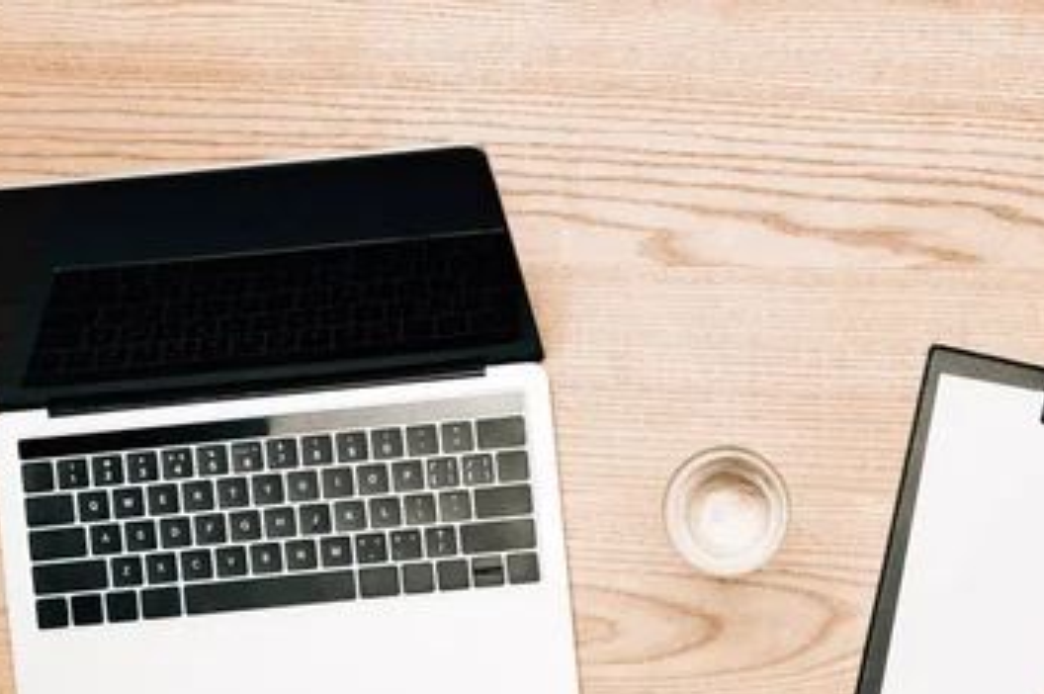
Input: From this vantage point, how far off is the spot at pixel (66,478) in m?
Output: 1.074
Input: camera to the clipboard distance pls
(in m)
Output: 1.068
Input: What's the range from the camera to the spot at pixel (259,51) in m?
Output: 1.084
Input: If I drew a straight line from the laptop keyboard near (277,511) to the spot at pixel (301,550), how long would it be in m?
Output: 0.024
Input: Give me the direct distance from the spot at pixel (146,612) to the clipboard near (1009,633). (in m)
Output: 0.460
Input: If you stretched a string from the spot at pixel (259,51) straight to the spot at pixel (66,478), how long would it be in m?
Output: 0.253
